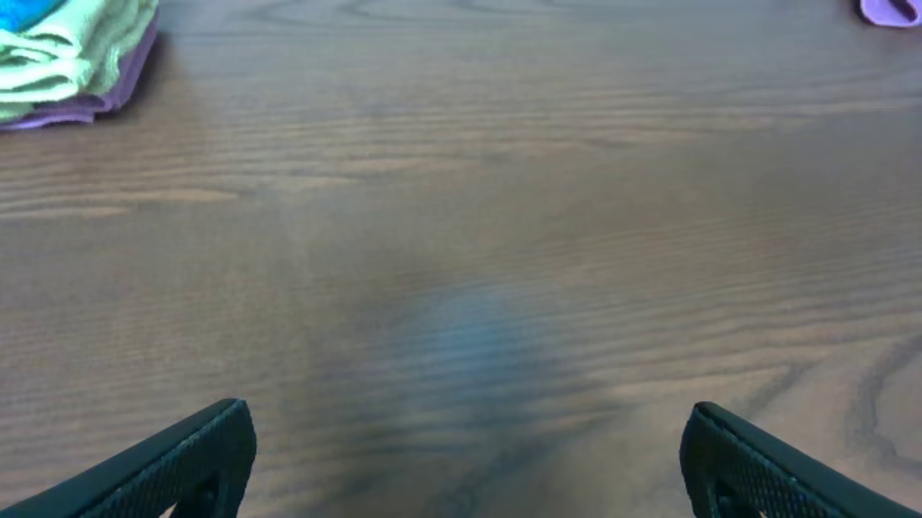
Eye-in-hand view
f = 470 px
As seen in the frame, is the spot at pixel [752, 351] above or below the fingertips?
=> Above.
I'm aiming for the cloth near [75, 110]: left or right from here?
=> Left.
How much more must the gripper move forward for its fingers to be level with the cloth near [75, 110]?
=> 253 mm.
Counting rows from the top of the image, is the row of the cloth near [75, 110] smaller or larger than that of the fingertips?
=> Smaller.
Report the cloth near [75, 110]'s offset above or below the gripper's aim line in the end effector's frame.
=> 26 mm up.
